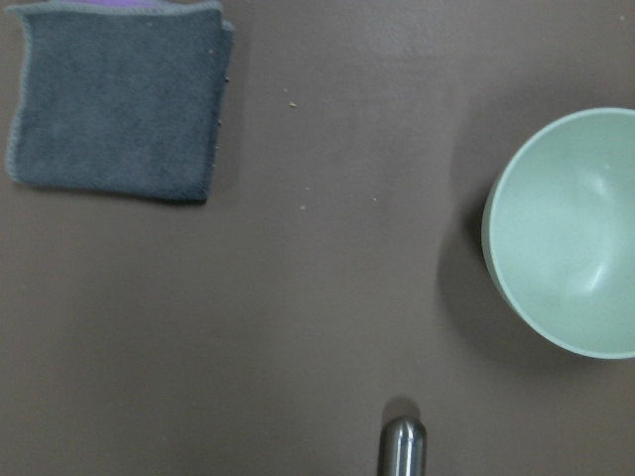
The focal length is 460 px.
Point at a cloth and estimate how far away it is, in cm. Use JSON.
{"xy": [117, 114], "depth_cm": 27.9}
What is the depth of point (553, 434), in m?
0.29
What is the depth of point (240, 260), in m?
0.29
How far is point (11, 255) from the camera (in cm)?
28.5
